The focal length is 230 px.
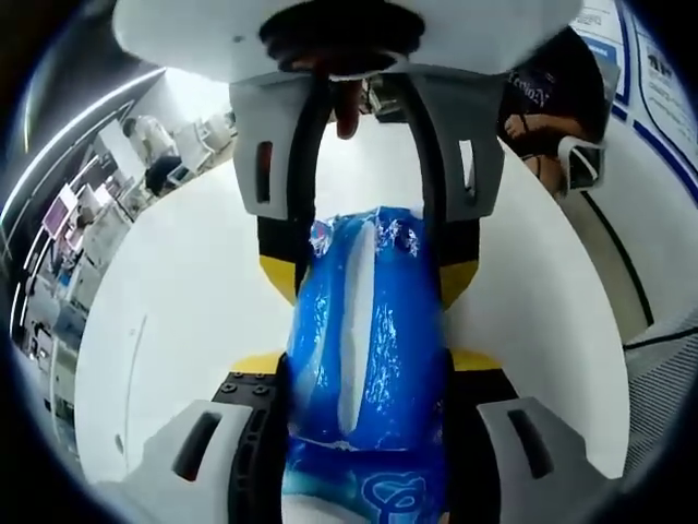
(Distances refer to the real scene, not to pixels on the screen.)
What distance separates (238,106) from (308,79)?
2.8 centimetres

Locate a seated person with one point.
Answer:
[545, 98]

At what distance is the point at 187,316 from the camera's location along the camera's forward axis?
208 millimetres

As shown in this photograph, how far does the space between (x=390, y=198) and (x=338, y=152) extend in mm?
156

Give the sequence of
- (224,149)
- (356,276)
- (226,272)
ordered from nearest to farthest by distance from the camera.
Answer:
(356,276) → (226,272) → (224,149)

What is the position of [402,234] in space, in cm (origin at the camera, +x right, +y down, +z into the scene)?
(2.2, -0.9, 11.2)

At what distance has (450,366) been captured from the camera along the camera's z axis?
8.7cm

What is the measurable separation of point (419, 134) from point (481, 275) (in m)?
0.12

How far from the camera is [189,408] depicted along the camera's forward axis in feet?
0.15

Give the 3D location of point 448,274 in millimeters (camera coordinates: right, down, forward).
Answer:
(43, 10, 104)

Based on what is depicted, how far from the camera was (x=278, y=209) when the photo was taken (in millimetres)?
91

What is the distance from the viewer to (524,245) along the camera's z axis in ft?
0.53

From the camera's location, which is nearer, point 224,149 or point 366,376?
point 366,376

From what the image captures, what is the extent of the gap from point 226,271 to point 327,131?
0.33 metres

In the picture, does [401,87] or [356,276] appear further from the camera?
[356,276]

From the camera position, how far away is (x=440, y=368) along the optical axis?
8.1cm

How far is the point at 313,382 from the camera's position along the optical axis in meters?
0.08

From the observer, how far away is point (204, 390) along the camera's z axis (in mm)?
148

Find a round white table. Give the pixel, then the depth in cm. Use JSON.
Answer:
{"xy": [185, 306], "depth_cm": 21.8}
